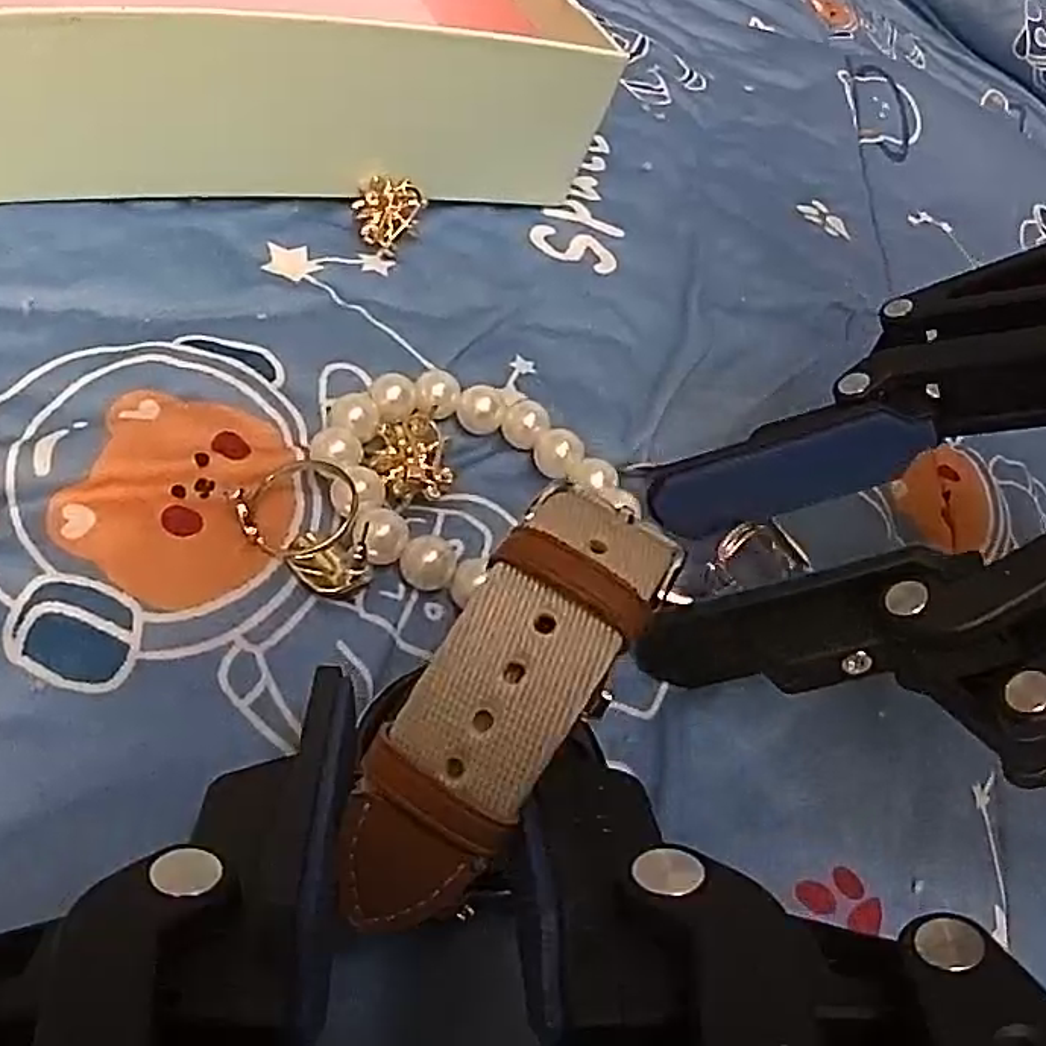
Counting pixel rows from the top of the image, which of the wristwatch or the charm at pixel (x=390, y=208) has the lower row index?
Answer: The charm.
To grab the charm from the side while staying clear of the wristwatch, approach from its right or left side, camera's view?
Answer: Left.
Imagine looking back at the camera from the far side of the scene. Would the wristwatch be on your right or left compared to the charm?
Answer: Left.
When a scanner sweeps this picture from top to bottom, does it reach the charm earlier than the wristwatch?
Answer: Yes.
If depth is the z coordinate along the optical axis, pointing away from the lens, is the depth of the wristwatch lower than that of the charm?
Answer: Yes.
